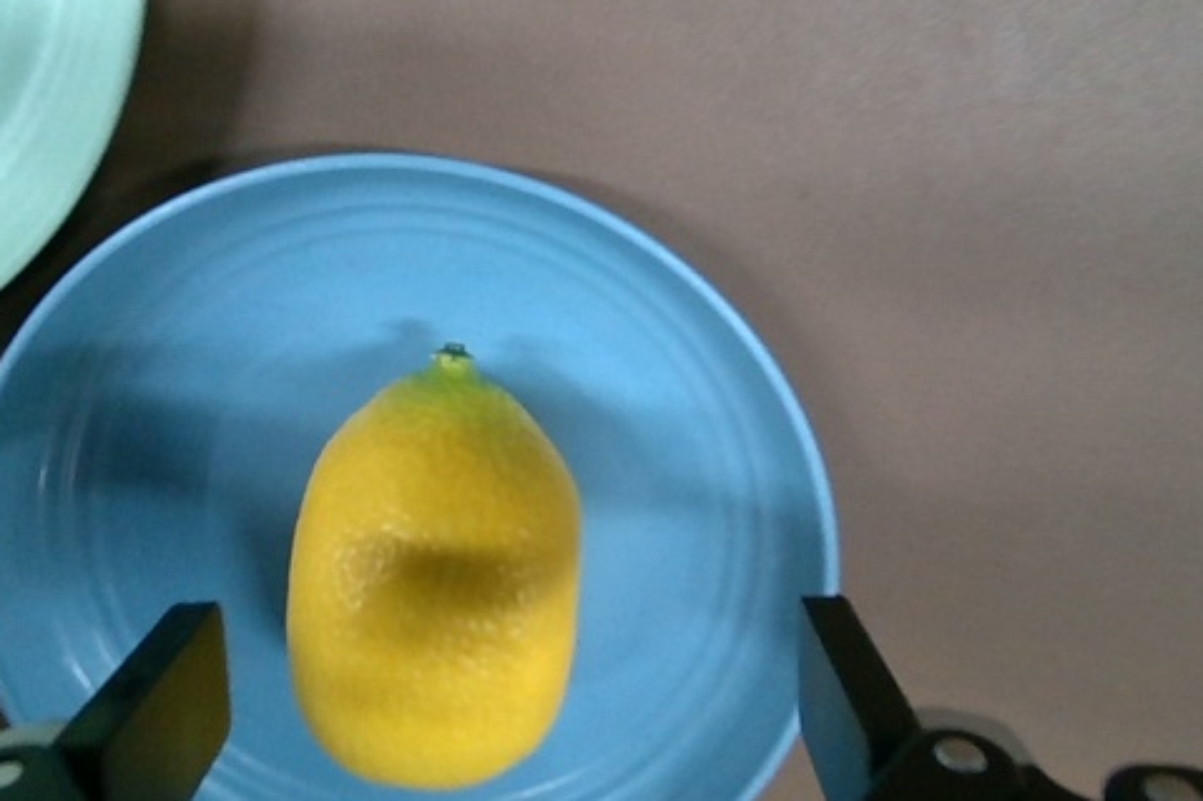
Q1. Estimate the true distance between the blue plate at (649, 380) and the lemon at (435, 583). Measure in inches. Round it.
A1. ~3in

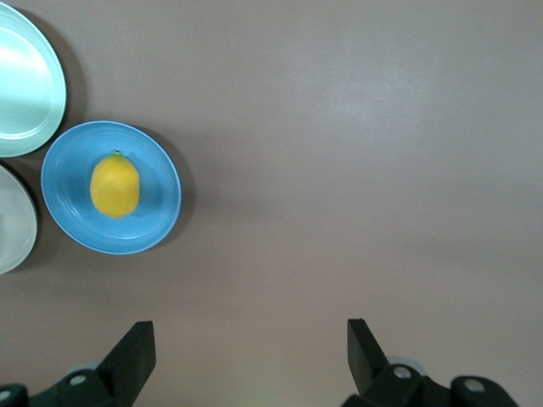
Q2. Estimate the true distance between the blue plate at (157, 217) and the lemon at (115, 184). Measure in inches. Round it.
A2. ~3in

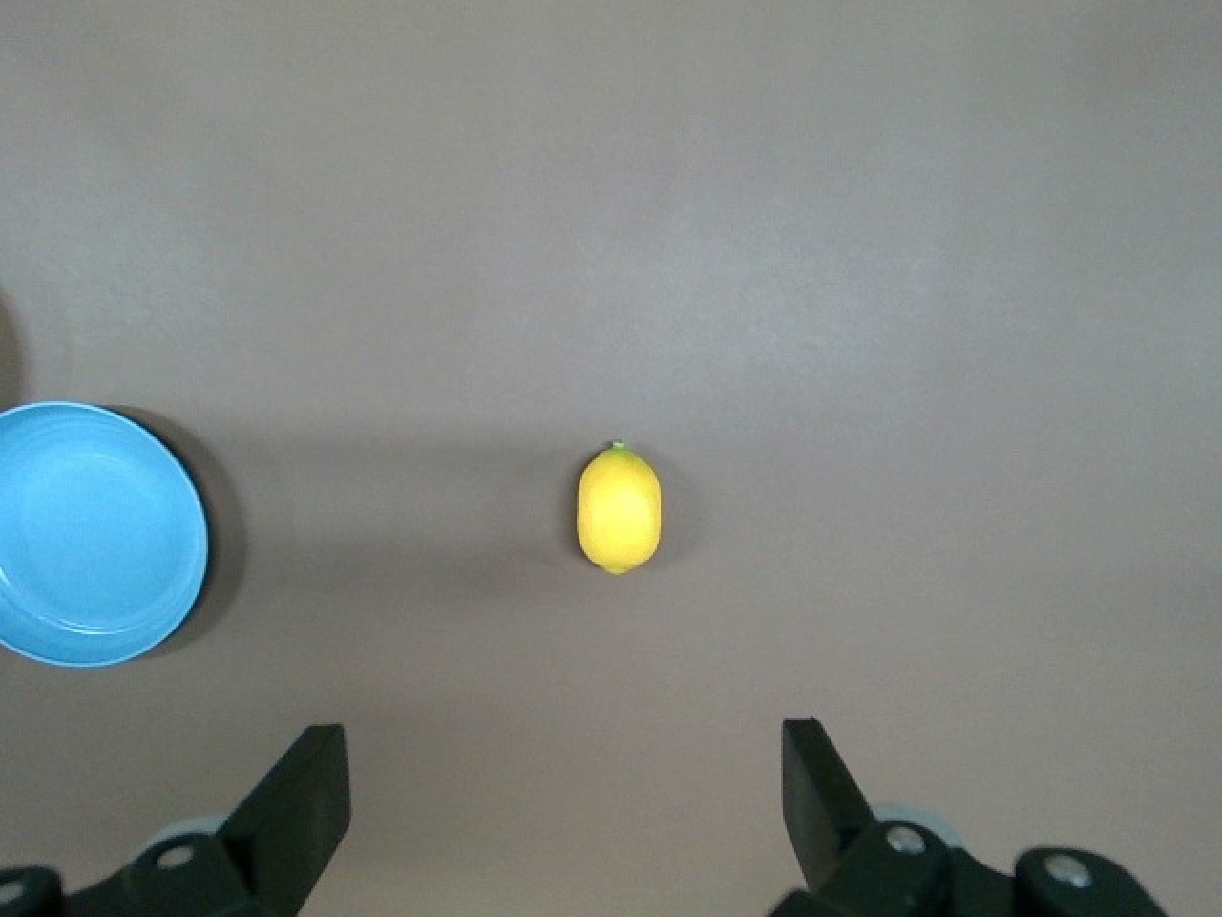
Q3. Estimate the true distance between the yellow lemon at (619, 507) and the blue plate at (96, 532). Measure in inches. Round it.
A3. ~16in

